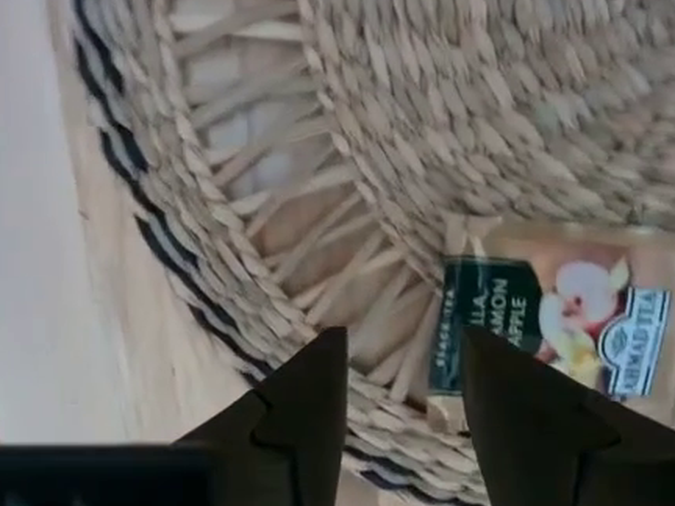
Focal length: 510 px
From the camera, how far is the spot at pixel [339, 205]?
Roughly 13.9 cm
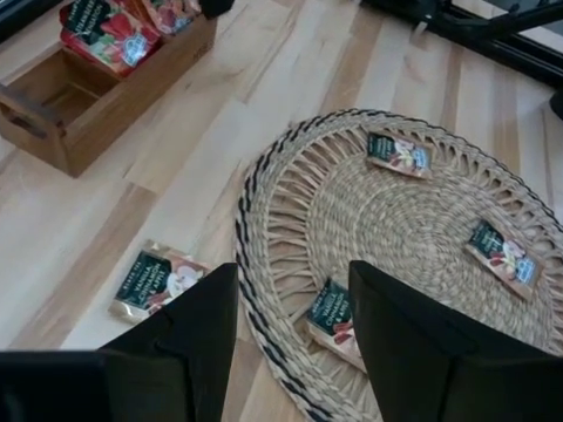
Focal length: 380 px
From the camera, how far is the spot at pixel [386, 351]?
Roughly 8.2 cm
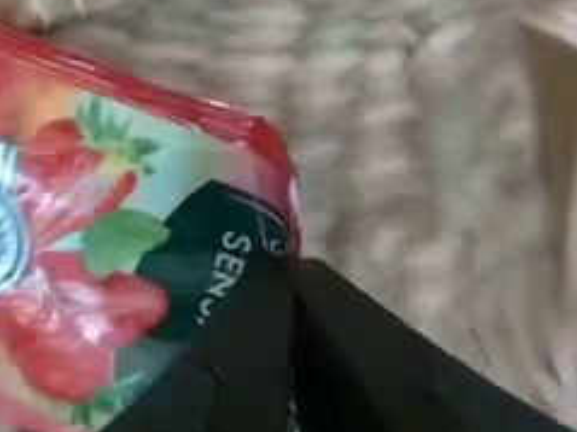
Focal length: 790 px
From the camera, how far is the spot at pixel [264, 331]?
Roughly 8.2 cm
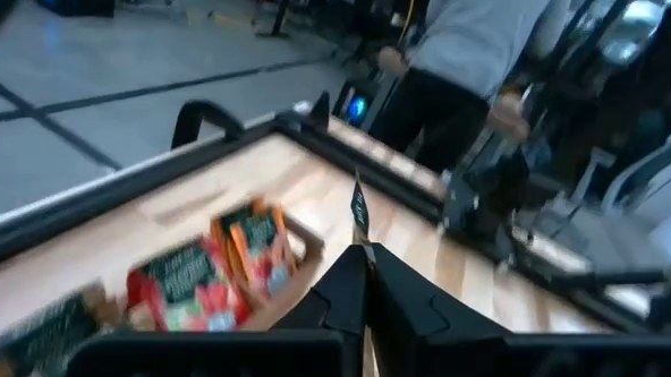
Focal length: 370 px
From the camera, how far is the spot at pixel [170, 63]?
Roughly 249.6 cm
